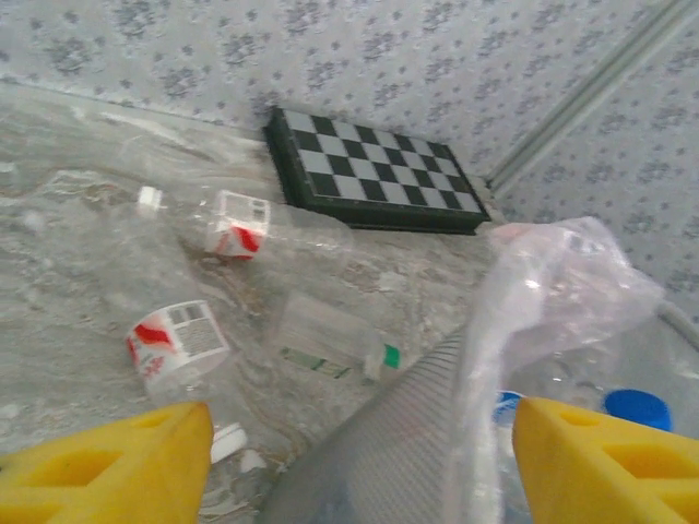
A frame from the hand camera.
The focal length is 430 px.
| the spot at 631,465 range from camera (centimeters) | 6.9 |
| the spot at 106,354 vs the board at 371,169 nearer | spot at 106,354 |
| distance between the board at 371,169 and the spot at 638,54 (centimeters) | 50.6 |
| which farther the spot at 618,274 vs the spot at 638,54 | spot at 638,54 |
